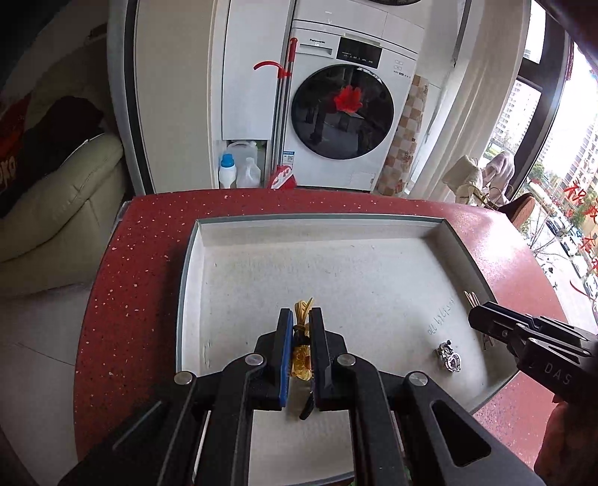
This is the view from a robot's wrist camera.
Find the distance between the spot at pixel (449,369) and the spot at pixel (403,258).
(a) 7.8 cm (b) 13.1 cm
(b) 13.1 cm
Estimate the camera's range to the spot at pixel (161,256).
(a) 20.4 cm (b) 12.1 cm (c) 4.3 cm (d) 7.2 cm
(a) 20.4 cm
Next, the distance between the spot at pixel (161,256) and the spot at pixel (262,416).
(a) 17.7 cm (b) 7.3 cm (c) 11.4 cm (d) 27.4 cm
(a) 17.7 cm
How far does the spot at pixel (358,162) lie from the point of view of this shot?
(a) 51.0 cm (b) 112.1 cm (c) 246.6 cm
(b) 112.1 cm
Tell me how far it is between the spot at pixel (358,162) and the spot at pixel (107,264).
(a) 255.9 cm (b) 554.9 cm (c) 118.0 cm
(c) 118.0 cm
